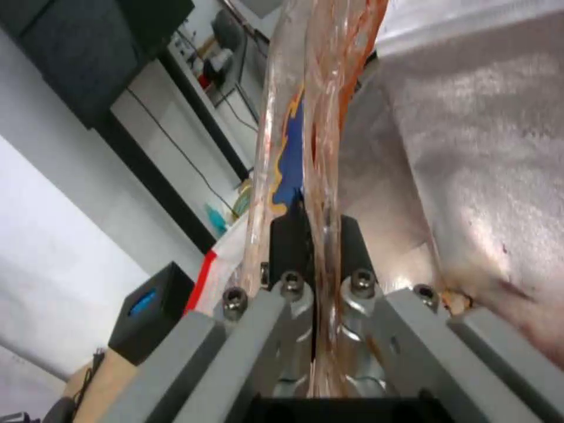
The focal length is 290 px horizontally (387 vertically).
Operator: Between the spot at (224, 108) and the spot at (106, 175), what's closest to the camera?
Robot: the spot at (106, 175)
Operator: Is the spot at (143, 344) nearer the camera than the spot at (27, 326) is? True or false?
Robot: true
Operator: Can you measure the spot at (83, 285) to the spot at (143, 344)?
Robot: approx. 0.250 metres
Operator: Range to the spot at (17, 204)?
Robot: approx. 0.674 metres
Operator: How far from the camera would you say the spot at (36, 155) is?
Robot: approx. 0.648 metres
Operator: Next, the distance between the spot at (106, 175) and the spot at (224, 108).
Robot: approx. 1.027 metres
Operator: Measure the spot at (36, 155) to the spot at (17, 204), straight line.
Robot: approx. 0.111 metres
